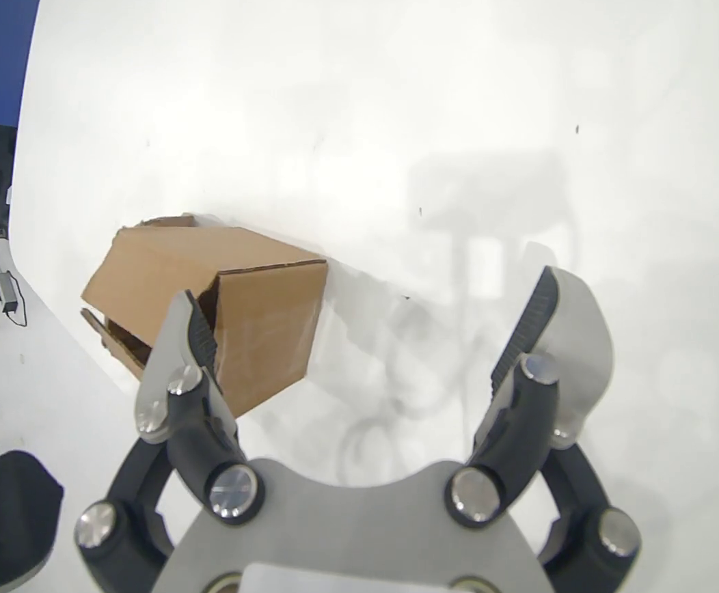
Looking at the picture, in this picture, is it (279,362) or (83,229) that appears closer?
(279,362)

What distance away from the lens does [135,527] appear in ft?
0.21

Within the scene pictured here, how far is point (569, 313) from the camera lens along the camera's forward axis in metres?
0.09

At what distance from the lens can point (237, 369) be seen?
15.8 cm

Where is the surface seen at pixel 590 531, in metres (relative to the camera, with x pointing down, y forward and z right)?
(0.048, 0.069, 0.048)

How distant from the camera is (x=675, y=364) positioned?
137 millimetres

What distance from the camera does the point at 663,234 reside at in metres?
0.13

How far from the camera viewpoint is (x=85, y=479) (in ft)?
6.28

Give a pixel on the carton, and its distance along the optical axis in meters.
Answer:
(245, 316), 0.152 meters

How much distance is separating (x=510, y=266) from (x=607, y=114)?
7.4cm

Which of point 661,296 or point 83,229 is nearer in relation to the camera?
point 661,296

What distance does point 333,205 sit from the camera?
7.56 inches

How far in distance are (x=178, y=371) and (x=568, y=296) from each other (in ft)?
0.34

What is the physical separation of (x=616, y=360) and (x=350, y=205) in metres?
0.15

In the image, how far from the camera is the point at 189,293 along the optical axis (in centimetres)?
11.2

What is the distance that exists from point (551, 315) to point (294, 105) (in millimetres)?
186

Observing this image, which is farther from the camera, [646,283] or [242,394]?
[242,394]

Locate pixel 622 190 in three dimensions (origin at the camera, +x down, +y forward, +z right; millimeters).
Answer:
(-44, 135, 111)
